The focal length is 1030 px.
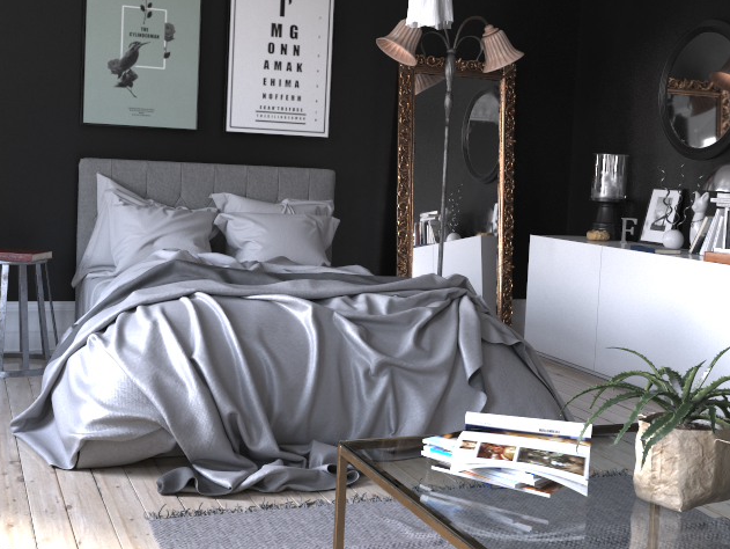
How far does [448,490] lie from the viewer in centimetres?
247

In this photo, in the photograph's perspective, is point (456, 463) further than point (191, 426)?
No

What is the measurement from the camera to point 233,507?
3.97 m

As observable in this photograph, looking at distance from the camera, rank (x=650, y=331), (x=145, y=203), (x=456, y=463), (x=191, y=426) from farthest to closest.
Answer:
1. (x=145, y=203)
2. (x=650, y=331)
3. (x=191, y=426)
4. (x=456, y=463)

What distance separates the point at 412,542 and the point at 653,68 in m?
4.78

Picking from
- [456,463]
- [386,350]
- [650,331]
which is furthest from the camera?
[650,331]

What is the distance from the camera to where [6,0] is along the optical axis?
661 centimetres

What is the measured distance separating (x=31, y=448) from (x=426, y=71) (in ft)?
14.1

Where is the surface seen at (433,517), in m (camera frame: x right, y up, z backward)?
(0.15, -0.54, -2.30)

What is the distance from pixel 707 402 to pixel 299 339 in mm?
2529

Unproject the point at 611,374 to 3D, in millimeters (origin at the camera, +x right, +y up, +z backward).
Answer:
(1602, -649, -6671)

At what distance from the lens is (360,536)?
371cm

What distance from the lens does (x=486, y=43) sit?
23.5ft

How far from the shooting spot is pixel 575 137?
8230mm

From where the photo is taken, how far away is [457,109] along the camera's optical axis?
7808 mm

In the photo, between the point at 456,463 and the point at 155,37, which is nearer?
the point at 456,463

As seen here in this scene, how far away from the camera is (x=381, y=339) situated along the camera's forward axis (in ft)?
16.0

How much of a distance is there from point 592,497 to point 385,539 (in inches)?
54.4

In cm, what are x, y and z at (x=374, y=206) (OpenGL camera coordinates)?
(7, 51, -771)

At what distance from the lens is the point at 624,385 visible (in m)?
2.47

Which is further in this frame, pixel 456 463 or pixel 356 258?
pixel 356 258

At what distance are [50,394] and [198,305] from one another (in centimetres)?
87

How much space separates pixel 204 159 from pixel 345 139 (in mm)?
1068
